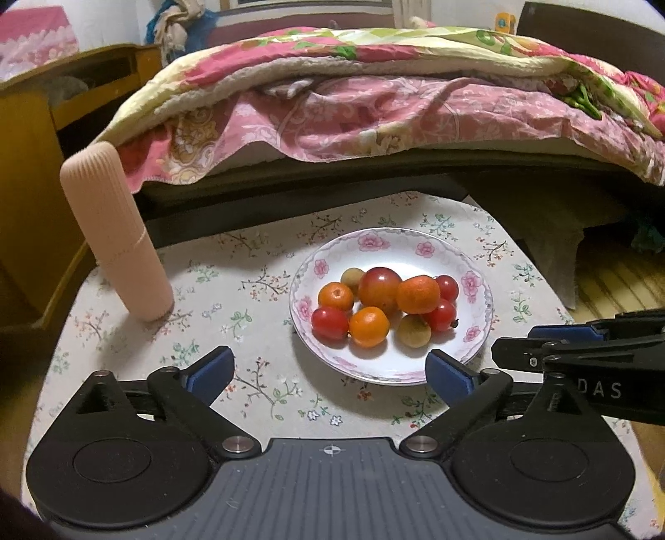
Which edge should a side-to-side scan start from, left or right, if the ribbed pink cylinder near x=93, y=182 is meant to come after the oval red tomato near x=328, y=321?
right

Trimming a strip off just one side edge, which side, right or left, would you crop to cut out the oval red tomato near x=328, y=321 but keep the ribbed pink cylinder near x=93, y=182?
right

